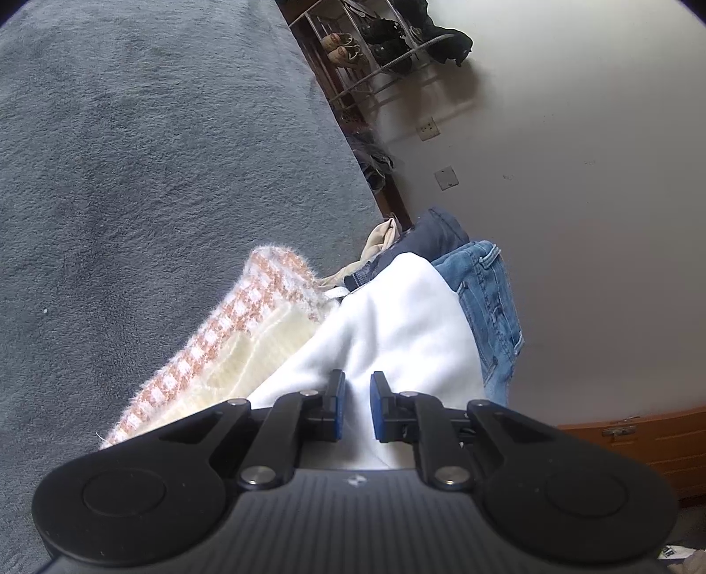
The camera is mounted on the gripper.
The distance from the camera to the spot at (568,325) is 119.0 centimeters.
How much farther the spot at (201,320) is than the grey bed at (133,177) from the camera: 5.1 centimeters.
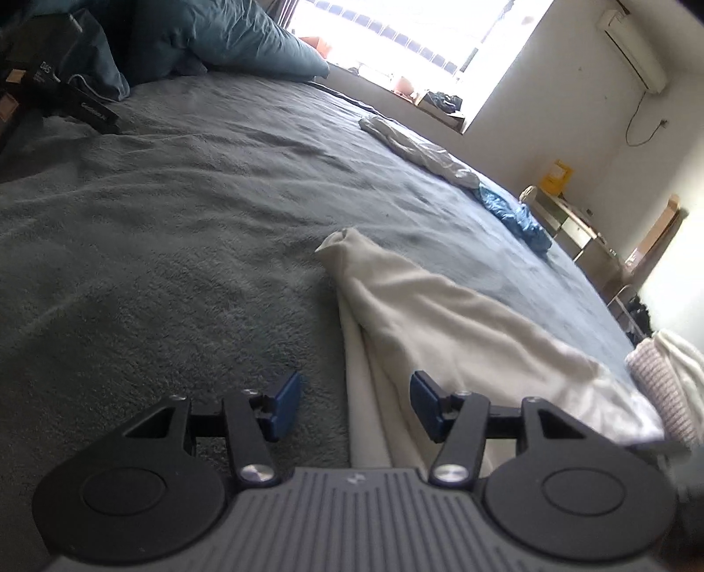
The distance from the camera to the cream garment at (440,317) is 22.8 centimeters.
